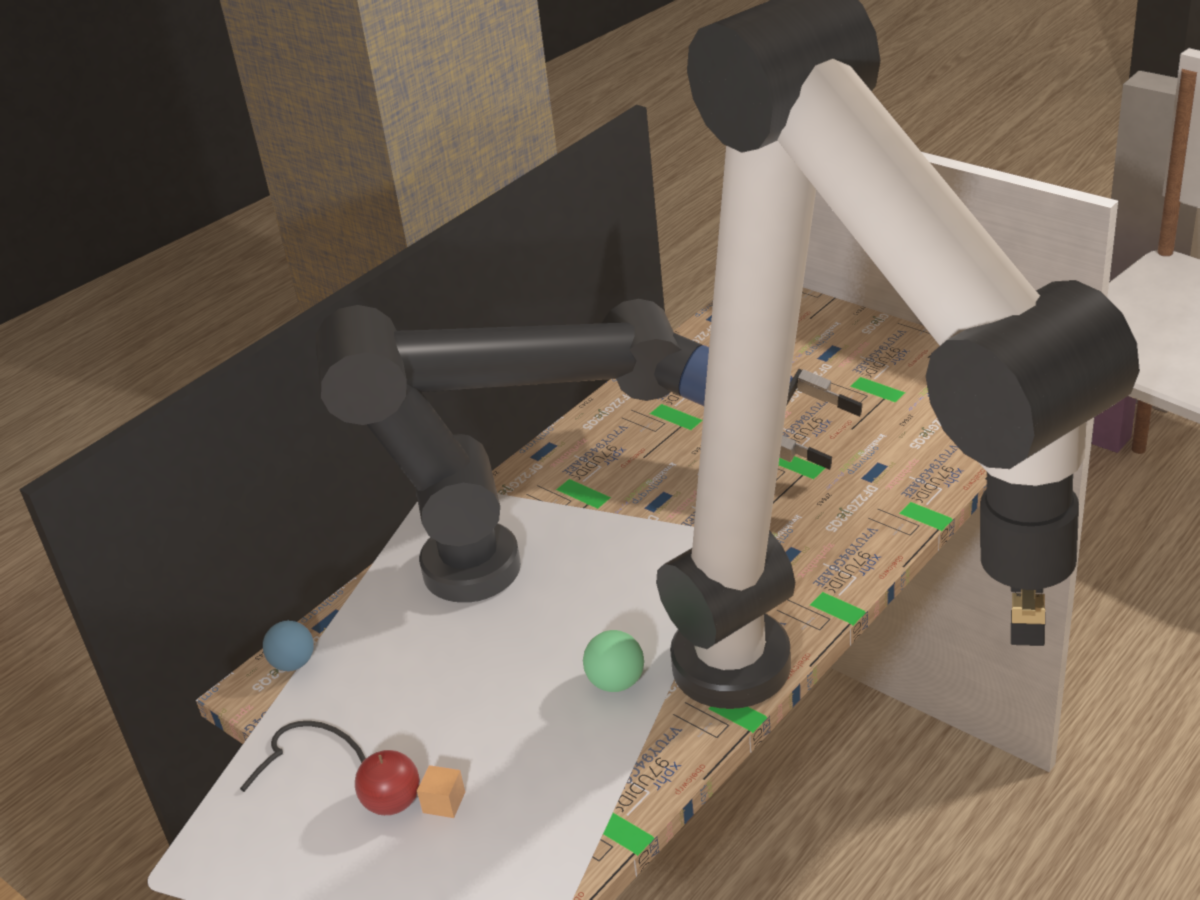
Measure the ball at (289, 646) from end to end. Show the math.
True span: about 5.5 cm
Edges: (263, 646), (313, 646)
Span in the image = 313 - 263 = 50 px
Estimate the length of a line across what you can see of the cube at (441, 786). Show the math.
True span: about 4.8 cm
Edges: (437, 815), (445, 768)
Span in the image = sqrt((445 - 437)^2 + (815 - 768)^2) = 48 px
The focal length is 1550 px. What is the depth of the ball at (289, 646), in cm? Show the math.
Distance = focal length * true span / span in the image = 1550 * 5.5 / 50 = 170.5 cm
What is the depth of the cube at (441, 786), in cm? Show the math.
Distance = focal length * true span / span in the image = 1550 * 4.8 / 48 = 155.0 cm
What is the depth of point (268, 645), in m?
1.738
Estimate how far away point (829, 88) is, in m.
1.128
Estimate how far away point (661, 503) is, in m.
1.939
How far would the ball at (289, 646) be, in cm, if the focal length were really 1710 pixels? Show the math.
Distance = focal length * true span / span in the image = 1710 * 5.5 / 50 = 188.1 cm
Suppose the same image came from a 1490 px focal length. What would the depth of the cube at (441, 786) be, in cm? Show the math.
Distance = focal length * true span / span in the image = 1490 * 4.8 / 48 = 149.0 cm
